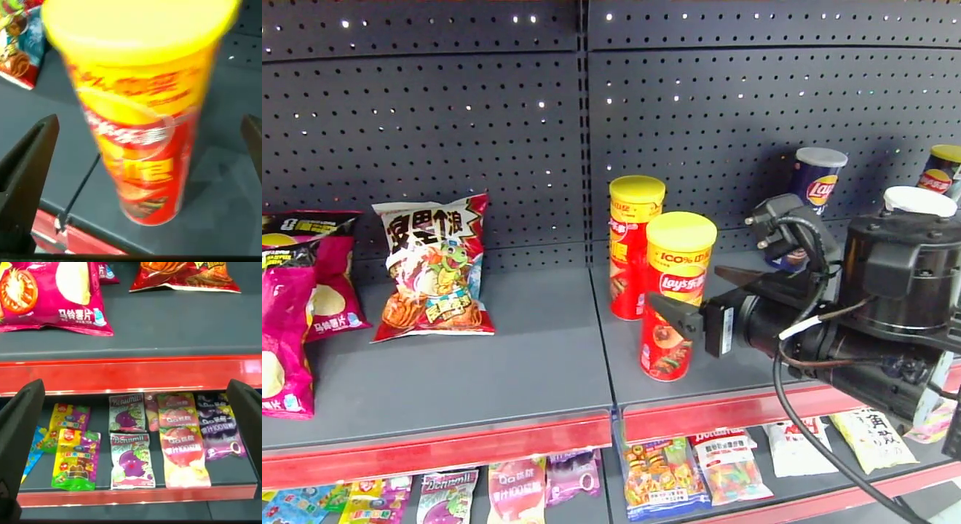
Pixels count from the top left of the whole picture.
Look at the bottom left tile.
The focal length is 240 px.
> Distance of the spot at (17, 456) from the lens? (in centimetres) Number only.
8.7
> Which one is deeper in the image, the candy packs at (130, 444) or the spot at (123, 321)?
candy packs at (130, 444)
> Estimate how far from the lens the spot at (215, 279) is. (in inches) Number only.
14.5
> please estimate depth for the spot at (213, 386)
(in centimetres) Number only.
28.3
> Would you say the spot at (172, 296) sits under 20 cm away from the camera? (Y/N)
N
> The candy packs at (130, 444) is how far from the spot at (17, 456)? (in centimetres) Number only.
57.4
